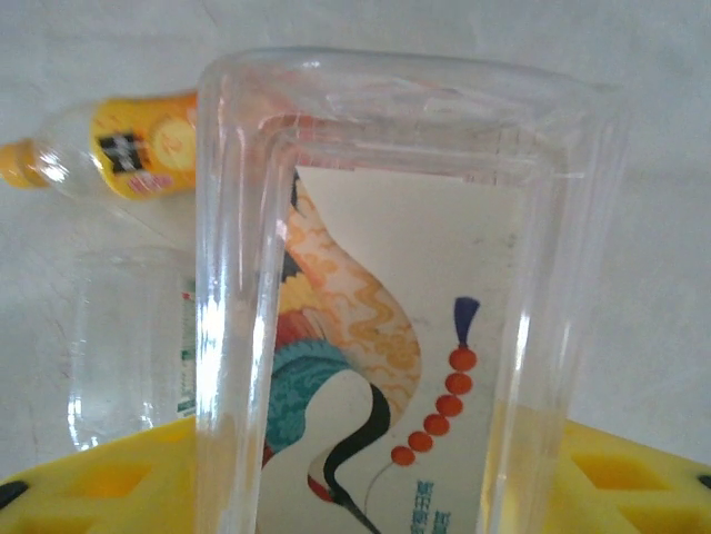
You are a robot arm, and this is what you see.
- Guess how far point (340, 468) is from the lens. No need to be exact. Answer in a sentence.
- Measured from the camera, point (340, 468) is 8 centimeters away.
- What's the range from the camera to the white crane label at (389, 335)? No need to be exact. Answer in a sentence.
- Seen from the camera, the white crane label at (389, 335) lies at a depth of 8 centimeters.
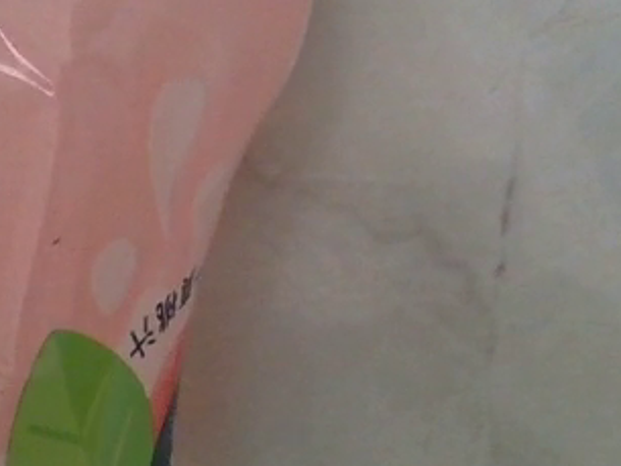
- Guess how far the pink-labelled plastic bottle at (53, 196) is from the lens. No need to be exact. Answer in a sentence.
- Measured from the camera, the pink-labelled plastic bottle at (53, 196) is 9 centimeters away.
- What's the range from the camera to point (182, 27)? No need to be exact. Answer in a sentence.
- Seen from the camera, point (182, 27) lies at a depth of 10 centimeters.
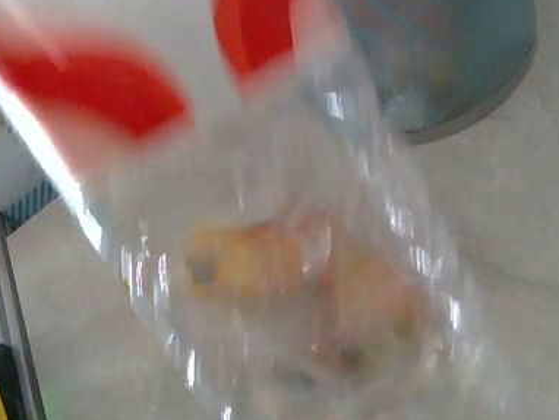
- Guess how far point (511, 321) is from the lens. No need to be exact. Answer in a sentence.
- Measured from the camera, point (511, 321) is 37 centimeters away.
- What's the range from the camera to point (493, 44)? No need to be exact. Answer in a sentence.
- Seen from the camera, point (493, 44) lies at a depth of 42 centimeters.
